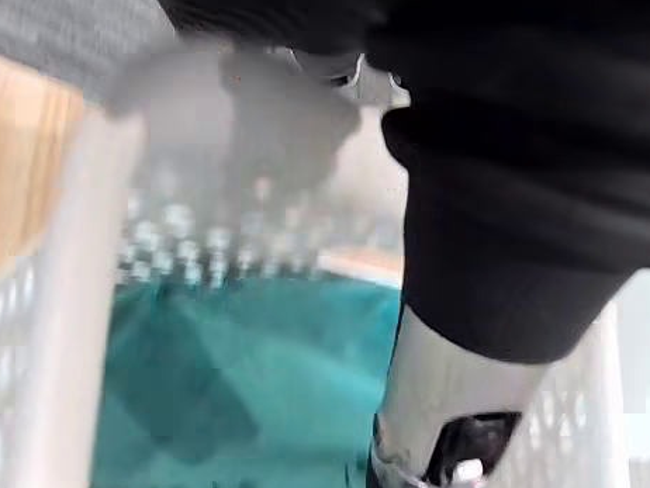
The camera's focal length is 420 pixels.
Prompt: Taking depth into account, what's the distance between the spot at pixel (154,343) and the spot at pixel (490,394)? [cm] Digits only.
Response: 10.0

Prompt: Depth ordering question: the spot at pixel (110,418) in front of the spot at pixel (490,394) relative to the camera? Reply YES or NO.
Response: NO

Prompt: what is distance of the spot at pixel (425,401) to the camera
[cm] Digits only.
Response: 7.6

Prompt: Need depth of the spot at pixel (438,321) from the camera. [cm] Digits only.
Response: 6.7

Prompt: How far off is the spot at pixel (154,343) from whoever took this picture? [cm] Digits only.
Response: 13.3

